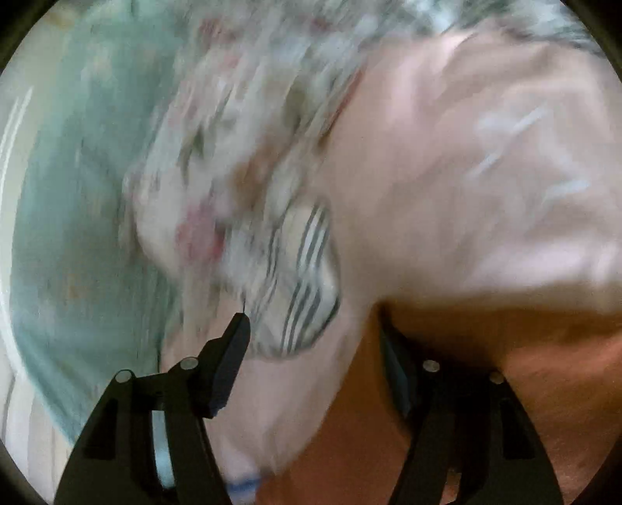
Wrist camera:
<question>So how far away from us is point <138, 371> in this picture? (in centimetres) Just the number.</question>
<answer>37.8</answer>
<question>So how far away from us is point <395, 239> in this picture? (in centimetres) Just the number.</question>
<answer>14.9</answer>
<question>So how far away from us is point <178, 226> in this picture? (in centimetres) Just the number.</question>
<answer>30.8</answer>
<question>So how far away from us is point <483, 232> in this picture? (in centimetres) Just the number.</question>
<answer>10.1</answer>
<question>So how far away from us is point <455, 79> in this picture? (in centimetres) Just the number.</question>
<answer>11.4</answer>
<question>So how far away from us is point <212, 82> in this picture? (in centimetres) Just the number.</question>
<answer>22.9</answer>
